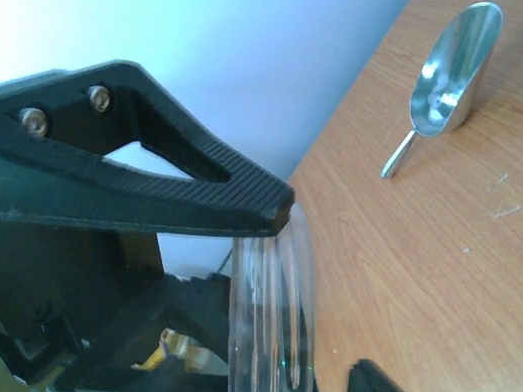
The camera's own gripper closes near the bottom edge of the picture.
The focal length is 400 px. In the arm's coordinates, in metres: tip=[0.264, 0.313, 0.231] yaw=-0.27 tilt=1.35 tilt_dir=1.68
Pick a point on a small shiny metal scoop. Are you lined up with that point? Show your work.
Small shiny metal scoop: pixel (446, 84)
Going straight down, the gripper lands: right of the image
Error right in the image ≈ 0.002 m
Error up in the image ≈ 0.314 m
Image right, in the arm's axes = (cos(yaw), sin(yaw)) = (cos(-0.27), sin(-0.27)) = (0.964, -0.267)
Image up, in the arm's axes = (-sin(yaw), cos(yaw)) = (0.267, 0.964)
Move = error right × image right + error up × image up = 0.002 × (0.964, -0.267) + 0.314 × (0.267, 0.964) = (0.086, 0.302) m
New position = tip + move = (0.264, 0.313) + (0.086, 0.302) = (0.350, 0.615) m
Length of the move = √(0.086² + 0.302²) = 0.314 m
Lined up (within 0.02 m)? 0.314 ≥ 0.02, so no
